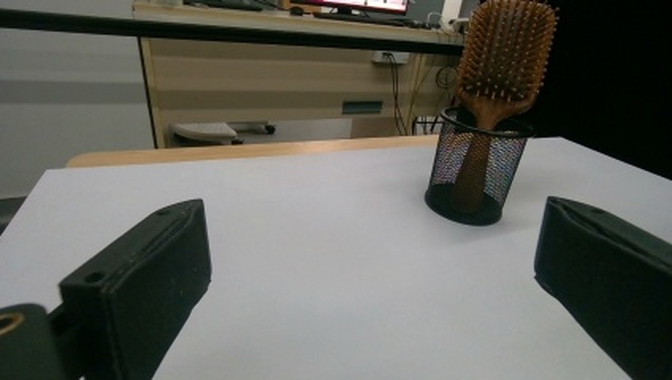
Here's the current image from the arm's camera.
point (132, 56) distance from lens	118cm
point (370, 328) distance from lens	22cm
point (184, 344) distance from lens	20cm
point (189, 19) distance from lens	116cm
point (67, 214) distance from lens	30cm
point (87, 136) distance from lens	122cm
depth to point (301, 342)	21cm
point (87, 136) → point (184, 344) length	133cm
